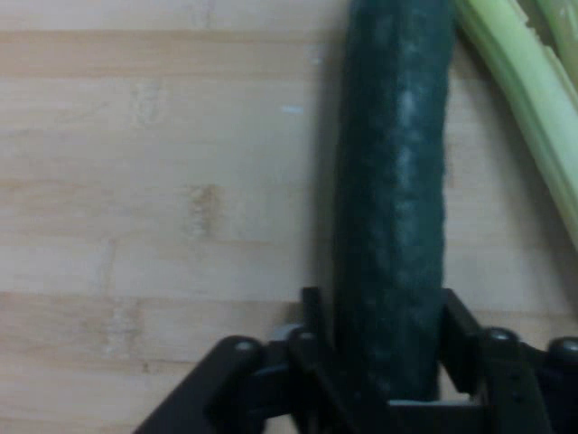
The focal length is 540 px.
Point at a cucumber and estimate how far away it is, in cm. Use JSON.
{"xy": [388, 237], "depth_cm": 16.0}
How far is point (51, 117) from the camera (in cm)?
23.4
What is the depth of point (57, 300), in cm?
21.8
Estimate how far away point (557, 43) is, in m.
0.211
